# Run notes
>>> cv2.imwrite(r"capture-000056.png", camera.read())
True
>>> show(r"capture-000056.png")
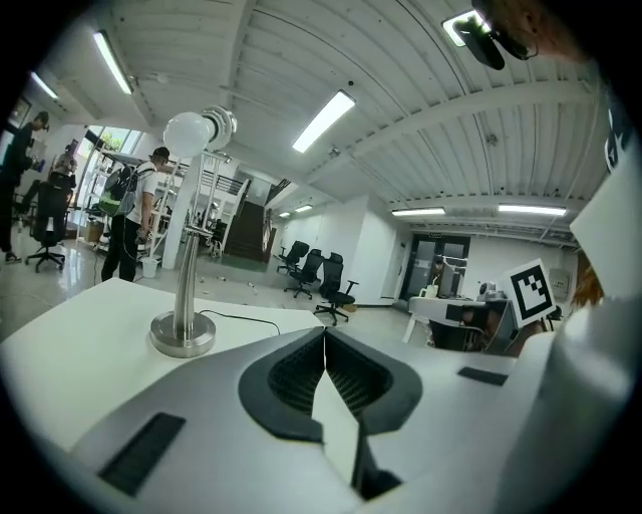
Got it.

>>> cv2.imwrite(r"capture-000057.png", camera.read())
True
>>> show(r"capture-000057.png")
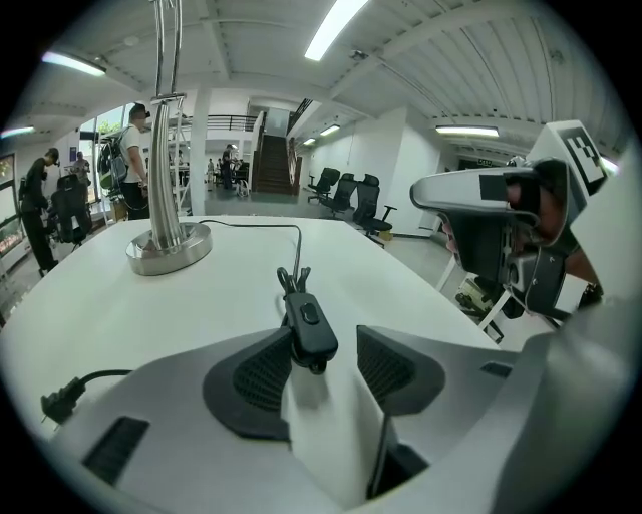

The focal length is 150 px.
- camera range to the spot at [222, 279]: 0.2 m
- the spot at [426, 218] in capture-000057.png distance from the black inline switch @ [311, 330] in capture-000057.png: 4.6 m
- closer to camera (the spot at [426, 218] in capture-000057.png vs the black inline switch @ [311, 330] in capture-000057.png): the black inline switch @ [311, 330] in capture-000057.png
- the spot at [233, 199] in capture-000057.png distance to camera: 3.1 m
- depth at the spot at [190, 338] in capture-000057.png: 0.1 m
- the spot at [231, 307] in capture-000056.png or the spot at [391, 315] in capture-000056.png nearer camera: the spot at [231, 307] in capture-000056.png
